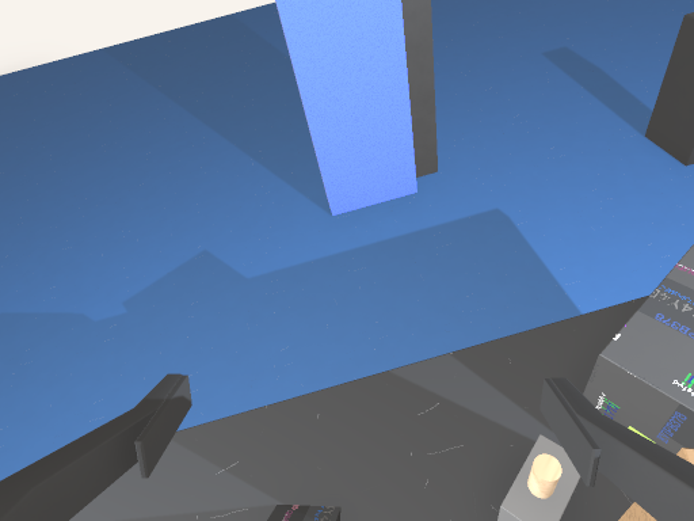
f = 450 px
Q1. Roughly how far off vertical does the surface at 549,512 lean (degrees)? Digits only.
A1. 90

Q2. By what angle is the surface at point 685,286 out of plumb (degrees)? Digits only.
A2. 90

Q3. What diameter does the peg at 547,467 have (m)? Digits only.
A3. 0.020

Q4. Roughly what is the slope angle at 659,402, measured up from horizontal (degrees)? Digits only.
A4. 90

